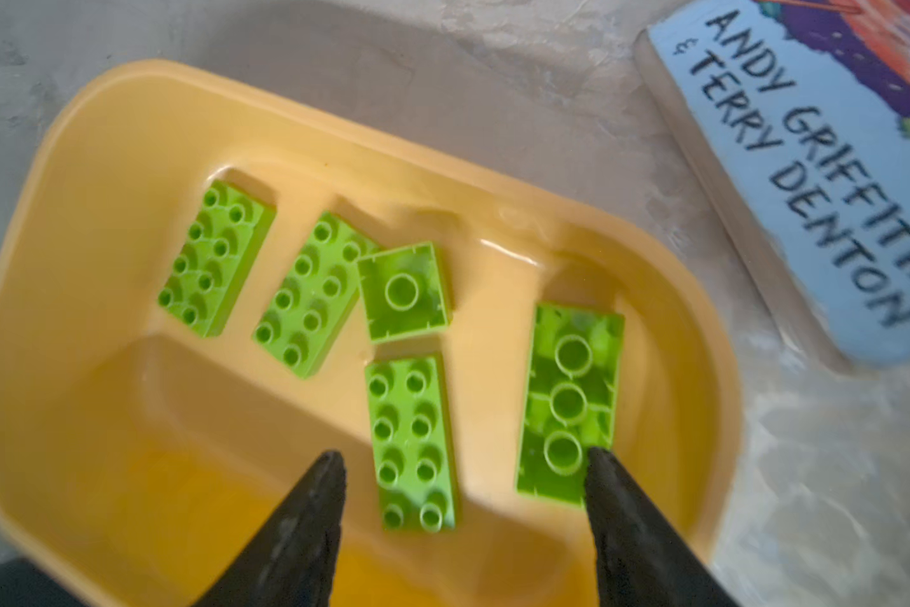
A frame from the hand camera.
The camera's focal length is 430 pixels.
Give the horizontal direction the lime green lego at 229,228 has to move in to be centred in the image.
Right

Is the lime green lego at 229,228 narrow enough to fit between the fingers when they open to 3 inches?
Yes

To place the yellow bin at 144,435 at the lime green lego at 229,228, would a person move it down or up in the picture?
Up

Does the yellow bin at 144,435 have to shift right or left so it's in the horizontal middle of the photo?
Right

